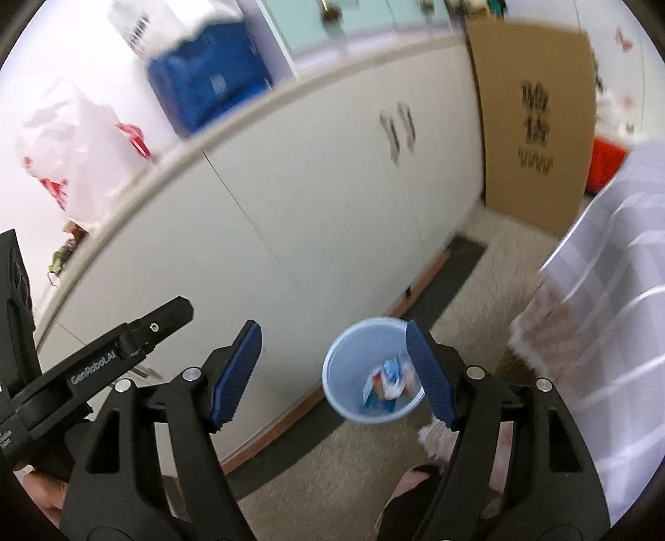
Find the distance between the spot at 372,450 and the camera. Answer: 59.4 centimetres.
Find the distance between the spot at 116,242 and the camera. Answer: 26.9 centimetres.
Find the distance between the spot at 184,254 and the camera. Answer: 35.0 centimetres.
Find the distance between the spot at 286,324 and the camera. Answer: 55.2 centimetres.
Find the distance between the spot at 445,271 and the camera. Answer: 91.0 centimetres.
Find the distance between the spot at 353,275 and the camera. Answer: 63.0 centimetres.
